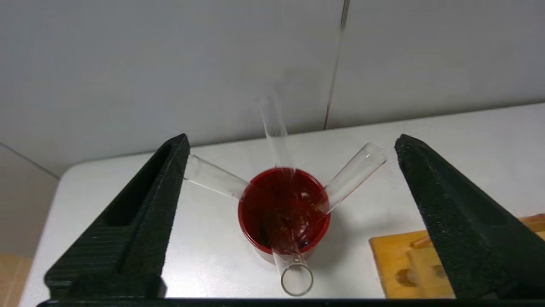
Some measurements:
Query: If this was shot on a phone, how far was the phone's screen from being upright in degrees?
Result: 59 degrees.
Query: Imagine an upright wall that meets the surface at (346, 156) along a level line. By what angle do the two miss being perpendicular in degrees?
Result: 0 degrees.
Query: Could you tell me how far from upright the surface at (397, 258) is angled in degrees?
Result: 75 degrees.
